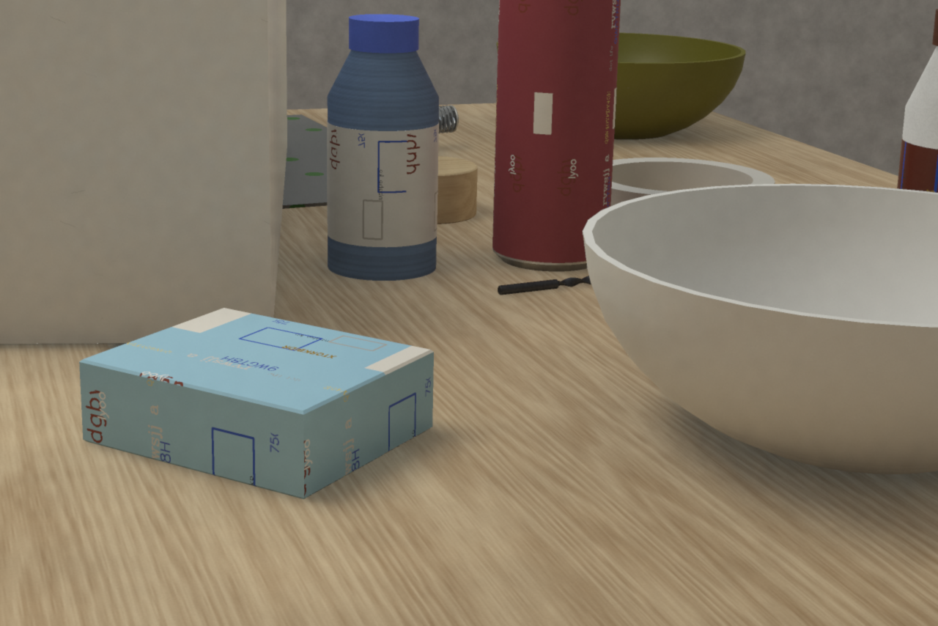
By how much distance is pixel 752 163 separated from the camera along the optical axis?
0.975 metres

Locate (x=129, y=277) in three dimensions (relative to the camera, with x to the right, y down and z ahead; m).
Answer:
(-0.124, -0.013, 0.592)

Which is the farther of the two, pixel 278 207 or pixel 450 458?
pixel 278 207

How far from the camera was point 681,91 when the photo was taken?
0.998m

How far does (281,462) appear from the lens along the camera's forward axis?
0.467 metres

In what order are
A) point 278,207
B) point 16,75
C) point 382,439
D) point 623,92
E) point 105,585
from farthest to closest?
point 623,92
point 278,207
point 16,75
point 382,439
point 105,585

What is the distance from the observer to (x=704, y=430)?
0.529 meters

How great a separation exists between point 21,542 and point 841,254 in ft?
1.049

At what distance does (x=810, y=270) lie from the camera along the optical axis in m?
0.601

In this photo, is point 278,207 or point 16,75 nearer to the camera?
point 16,75

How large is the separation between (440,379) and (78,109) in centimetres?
16.0

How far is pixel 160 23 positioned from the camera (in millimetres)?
567

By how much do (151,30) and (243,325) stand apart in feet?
0.373

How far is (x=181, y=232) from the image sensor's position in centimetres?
58.9

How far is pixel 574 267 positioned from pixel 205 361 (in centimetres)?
25.7

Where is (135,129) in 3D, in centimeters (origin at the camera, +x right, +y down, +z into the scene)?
(-11.9, -6.6, 57.7)

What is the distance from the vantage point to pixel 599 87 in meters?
0.698

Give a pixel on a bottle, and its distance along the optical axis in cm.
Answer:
(382,155), 68.2 cm
